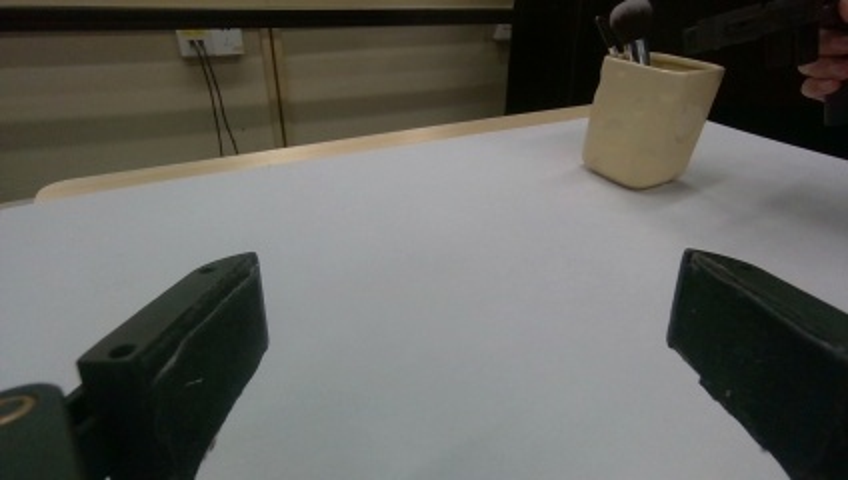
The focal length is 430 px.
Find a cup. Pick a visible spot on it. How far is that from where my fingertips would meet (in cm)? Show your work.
Where the fingertips would meet: at (463, 265), depth ≈ 11.2 cm
Cup: at (649, 121), depth ≈ 37.0 cm
Ahead = object depth - fingertip depth = 37.0 - 11.2 = 25.8 cm
Right of the fingertips ≈ 18.4 cm
Down from the fingertips ≈ -10.9 cm
Straight-line distance = sqrt(ahead^2 + right^2 + down^2) = sqrt(25.8^2 + 18.4^2 + (-10.9)^2) = 33.5 cm
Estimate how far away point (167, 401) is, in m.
0.06
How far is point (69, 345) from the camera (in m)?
0.22
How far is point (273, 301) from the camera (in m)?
0.26
